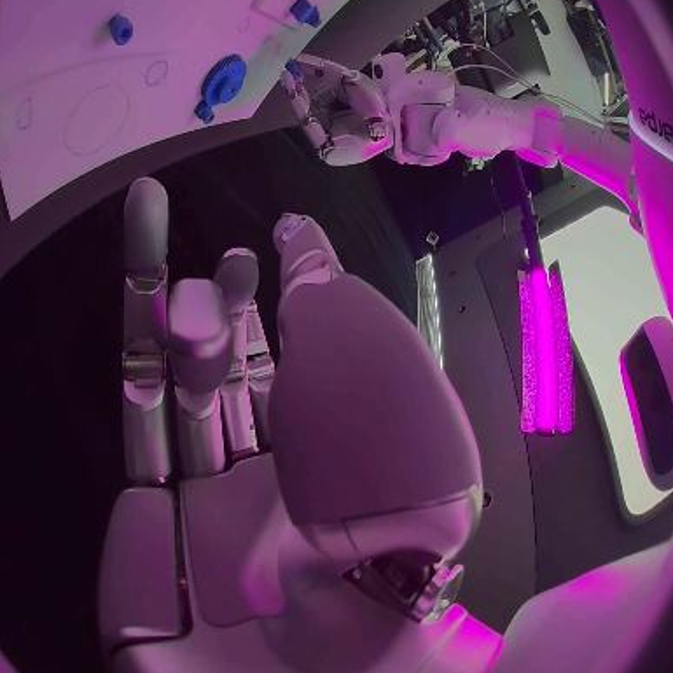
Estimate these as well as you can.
Prompt: What is the distance between the camera and the point at (249, 81)?
[A] 9.6 in
[B] 20.3 in
Response: A

Prompt: Is the point at (500, 409) more distant from the camera than 30 in?
[A] No
[B] Yes
Response: B

Prompt: camera-to-point at (485, 399) minus camera-to-point at (117, 168)?
[A] 63.3 in
[B] 31.0 in
Response: A

Prompt: Give me the range from the camera to the point at (198, 130).
[A] 4.9 in
[B] 10.3 in
Response: B

